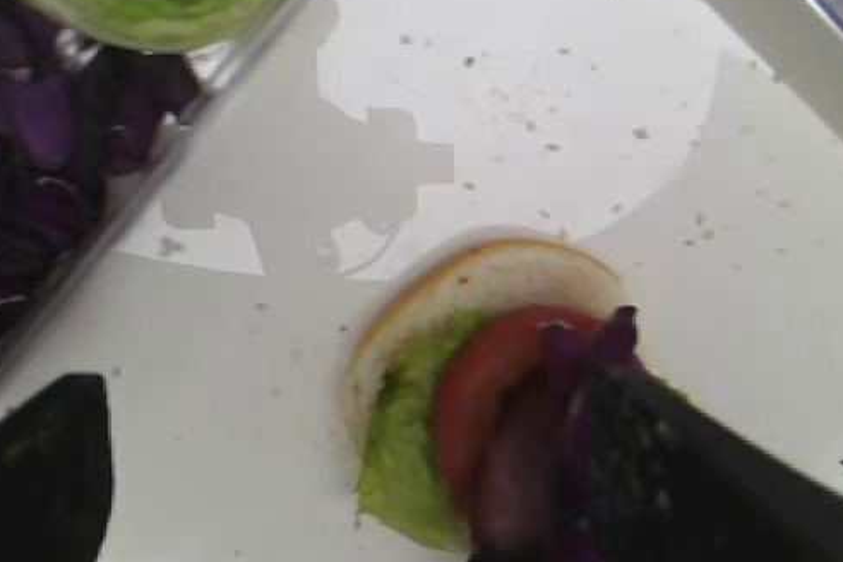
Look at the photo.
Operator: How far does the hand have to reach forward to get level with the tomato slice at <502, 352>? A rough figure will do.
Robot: Approx. 3 in.
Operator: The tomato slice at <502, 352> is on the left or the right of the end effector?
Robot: Right, I think.
